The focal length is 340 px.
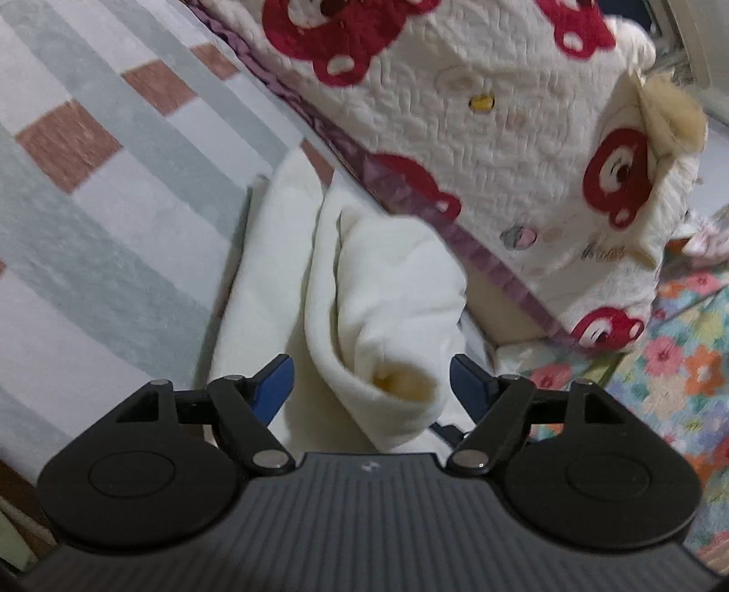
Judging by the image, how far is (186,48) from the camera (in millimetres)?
300

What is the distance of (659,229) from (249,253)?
709 mm

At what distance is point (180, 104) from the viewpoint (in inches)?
10.57

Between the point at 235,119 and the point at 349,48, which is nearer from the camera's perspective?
the point at 235,119

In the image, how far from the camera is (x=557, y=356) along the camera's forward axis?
2.811 ft

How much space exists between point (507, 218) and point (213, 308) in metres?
0.55

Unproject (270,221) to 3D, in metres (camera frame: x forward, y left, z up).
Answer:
(0.256, 0.076, 0.048)

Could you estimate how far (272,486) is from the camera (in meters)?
0.05

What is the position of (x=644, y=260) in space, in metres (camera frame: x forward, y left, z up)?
(0.516, -0.551, 0.043)

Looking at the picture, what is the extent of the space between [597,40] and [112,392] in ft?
2.43

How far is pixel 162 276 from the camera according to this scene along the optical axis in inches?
7.93

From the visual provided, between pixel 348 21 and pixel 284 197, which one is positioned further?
pixel 348 21

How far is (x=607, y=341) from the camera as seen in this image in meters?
0.78

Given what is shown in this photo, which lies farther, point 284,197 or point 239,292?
point 284,197

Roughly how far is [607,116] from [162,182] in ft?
2.22

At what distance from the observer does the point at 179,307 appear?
20.5 centimetres

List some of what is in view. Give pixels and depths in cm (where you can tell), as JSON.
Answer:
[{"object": "sheet", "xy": [91, 191], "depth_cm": 16.8}, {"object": "floral cloth", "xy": [684, 364]}]

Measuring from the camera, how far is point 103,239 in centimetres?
16.8
